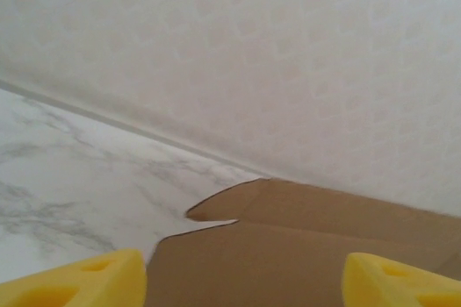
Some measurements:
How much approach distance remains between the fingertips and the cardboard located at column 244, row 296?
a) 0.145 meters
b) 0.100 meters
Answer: a) 0.145 meters
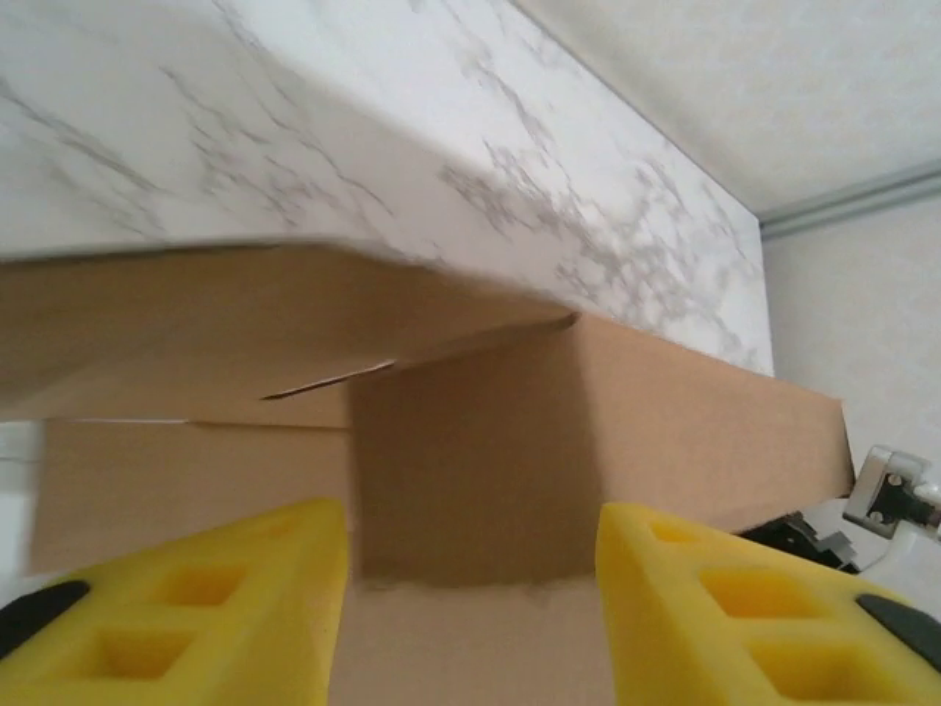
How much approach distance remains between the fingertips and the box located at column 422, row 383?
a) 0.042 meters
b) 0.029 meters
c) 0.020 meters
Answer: a) 0.042 meters
